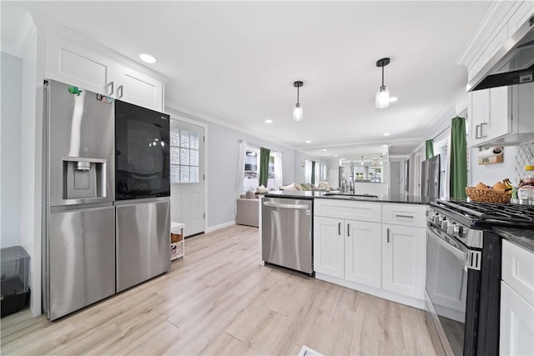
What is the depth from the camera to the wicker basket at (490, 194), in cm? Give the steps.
Opposite edges: (466, 194), (510, 196)
True size across the line of sight ~ 33.2 cm
Apparent size = sqrt((510 - 466)**2 + (196 - 194)**2) = 44 px
Focal length ~ 200 px
Depth = focal length * true size / apparent size = 200 * 33.2 / 44 = 150.9 cm
